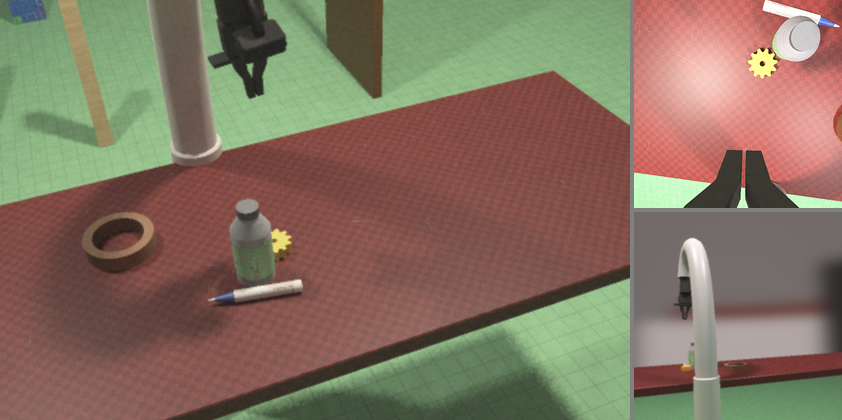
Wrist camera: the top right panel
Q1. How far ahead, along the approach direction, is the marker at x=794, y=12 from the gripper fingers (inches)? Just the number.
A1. 7.9

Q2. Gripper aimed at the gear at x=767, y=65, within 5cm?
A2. No.

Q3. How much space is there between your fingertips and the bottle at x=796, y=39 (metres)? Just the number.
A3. 0.141

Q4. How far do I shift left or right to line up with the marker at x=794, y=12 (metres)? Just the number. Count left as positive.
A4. -0.077

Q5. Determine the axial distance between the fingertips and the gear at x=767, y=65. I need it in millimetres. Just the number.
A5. 209

